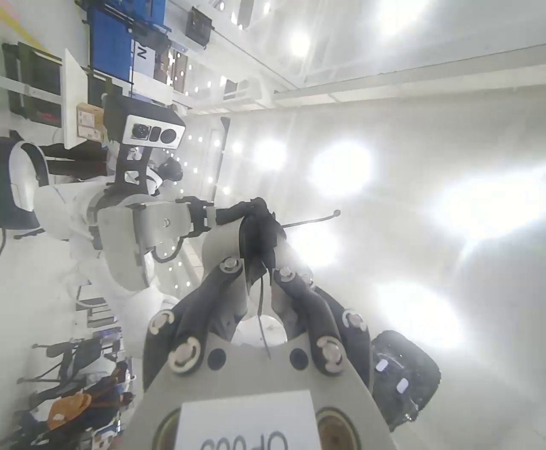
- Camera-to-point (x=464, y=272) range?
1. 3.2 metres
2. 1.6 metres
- 1.
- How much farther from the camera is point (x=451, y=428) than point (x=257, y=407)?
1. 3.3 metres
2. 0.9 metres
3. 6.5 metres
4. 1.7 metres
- 1.
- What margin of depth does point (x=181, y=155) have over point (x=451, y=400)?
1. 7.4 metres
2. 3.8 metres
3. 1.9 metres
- 2.
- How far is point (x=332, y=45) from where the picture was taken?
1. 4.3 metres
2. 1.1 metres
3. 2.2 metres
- 1.
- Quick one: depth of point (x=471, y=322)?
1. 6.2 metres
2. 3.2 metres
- 2.
